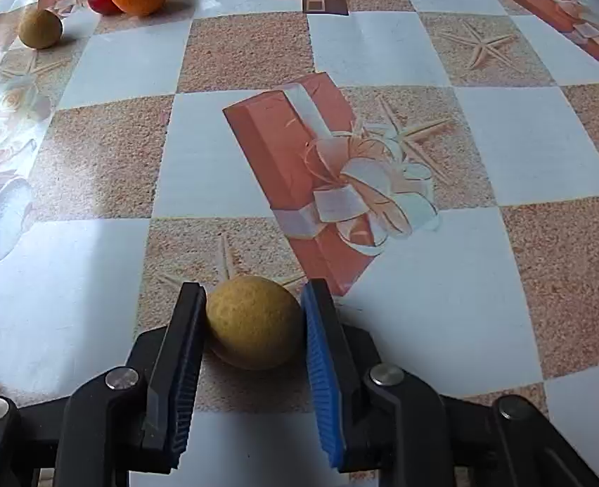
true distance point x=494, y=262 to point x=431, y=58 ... 11cm.
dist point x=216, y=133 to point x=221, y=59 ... 5cm.
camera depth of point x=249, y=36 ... 20cm.
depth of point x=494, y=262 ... 14cm.
